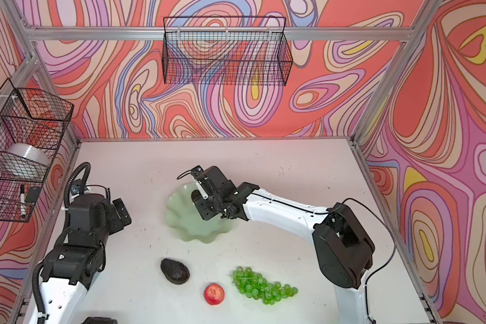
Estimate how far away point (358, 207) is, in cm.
54.3
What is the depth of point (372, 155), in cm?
119.3
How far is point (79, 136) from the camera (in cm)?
125.5
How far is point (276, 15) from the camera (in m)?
0.92
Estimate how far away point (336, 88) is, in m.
1.11
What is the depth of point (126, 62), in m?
1.01
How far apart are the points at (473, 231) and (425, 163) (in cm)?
23.1
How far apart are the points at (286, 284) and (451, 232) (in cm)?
46.3
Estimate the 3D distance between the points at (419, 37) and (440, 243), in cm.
62.6
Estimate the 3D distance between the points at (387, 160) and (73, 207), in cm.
107.0
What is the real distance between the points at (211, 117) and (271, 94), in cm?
25.1
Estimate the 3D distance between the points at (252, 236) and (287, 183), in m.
0.27
